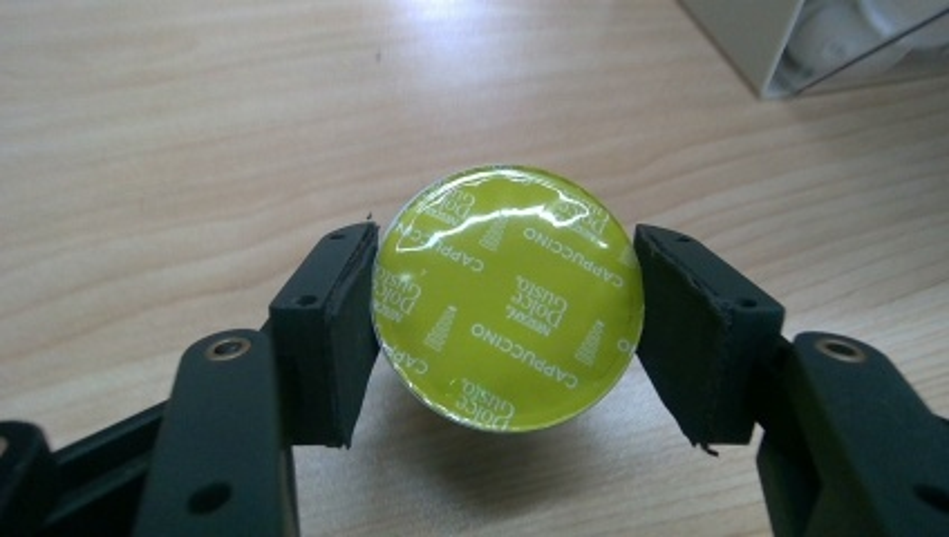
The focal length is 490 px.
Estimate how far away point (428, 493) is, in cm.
11.6
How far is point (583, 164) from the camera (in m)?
0.17
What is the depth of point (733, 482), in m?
0.12
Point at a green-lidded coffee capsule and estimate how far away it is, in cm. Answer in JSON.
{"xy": [509, 283], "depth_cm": 8.6}
